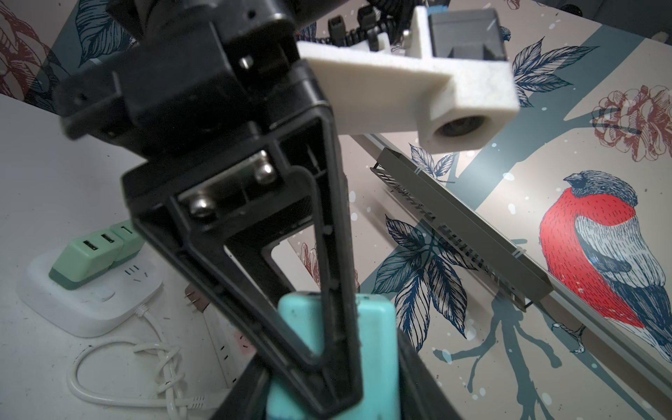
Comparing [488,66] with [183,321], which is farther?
[183,321]

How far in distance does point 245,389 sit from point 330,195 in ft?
0.18

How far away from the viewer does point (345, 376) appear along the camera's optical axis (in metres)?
0.07

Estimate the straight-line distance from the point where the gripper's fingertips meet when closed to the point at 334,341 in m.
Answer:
0.03

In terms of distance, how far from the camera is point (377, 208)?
0.71 m

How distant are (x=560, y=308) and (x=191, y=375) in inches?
26.89

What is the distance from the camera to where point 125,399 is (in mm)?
223

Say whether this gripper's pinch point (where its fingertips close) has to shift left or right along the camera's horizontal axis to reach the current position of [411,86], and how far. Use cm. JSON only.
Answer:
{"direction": "right", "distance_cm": 3.0}

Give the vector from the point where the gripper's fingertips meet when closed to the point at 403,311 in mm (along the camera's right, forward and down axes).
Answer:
(181, 531, 211)

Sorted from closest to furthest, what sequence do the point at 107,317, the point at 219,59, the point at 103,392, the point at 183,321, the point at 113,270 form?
the point at 219,59 < the point at 103,392 < the point at 107,317 < the point at 113,270 < the point at 183,321

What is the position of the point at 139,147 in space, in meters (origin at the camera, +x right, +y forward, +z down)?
(-0.057, 0.068, -0.016)

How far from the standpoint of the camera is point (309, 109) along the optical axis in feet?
0.22

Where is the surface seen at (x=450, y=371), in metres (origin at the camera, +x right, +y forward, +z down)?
(0.272, 0.555, 0.365)

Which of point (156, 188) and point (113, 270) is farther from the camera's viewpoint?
point (113, 270)

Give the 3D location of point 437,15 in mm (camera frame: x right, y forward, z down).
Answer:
(39, 90, -69)

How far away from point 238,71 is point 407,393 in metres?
0.10

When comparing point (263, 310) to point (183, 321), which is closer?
point (263, 310)

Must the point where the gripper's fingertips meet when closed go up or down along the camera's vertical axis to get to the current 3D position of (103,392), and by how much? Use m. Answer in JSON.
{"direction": "down", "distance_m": 0.114}

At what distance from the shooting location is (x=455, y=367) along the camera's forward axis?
1.813 feet

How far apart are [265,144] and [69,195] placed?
45.6 centimetres

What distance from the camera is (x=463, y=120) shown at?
0.10 metres

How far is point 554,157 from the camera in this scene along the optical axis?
555 millimetres

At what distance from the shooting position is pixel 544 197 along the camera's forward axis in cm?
54.8

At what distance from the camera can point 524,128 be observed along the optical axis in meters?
0.59

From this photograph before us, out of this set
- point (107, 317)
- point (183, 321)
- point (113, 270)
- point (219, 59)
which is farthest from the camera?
point (183, 321)

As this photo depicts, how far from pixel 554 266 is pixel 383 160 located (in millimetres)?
430

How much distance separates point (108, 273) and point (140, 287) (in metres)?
0.03
